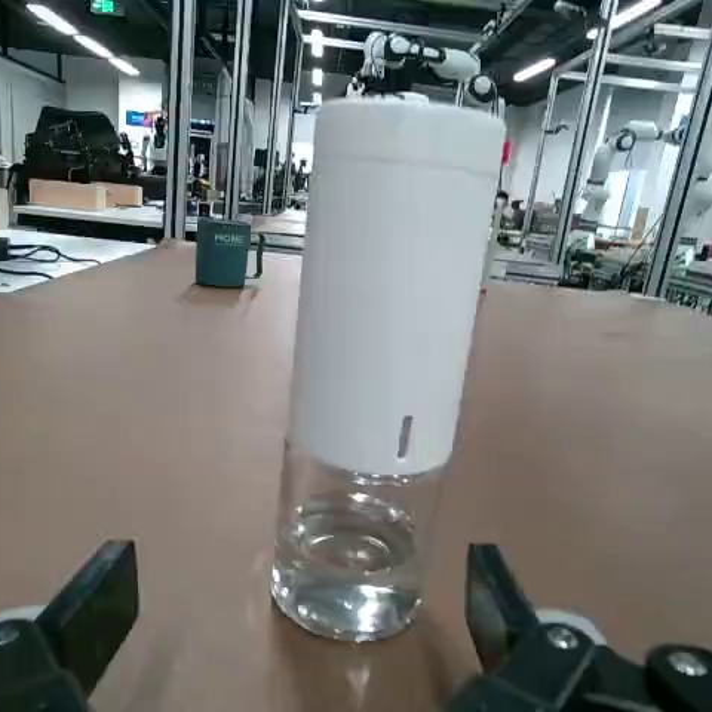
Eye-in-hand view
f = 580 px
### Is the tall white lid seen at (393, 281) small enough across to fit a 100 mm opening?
Yes

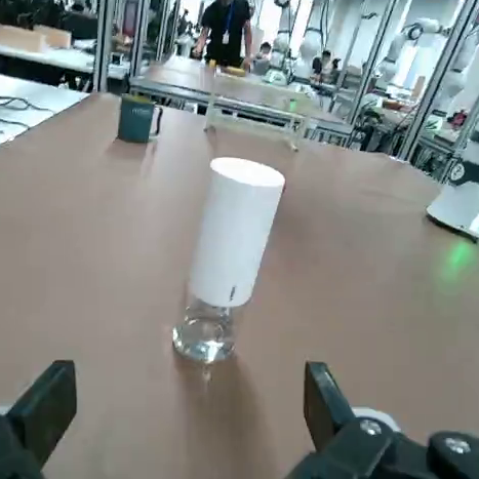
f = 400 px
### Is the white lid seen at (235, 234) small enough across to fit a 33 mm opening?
No

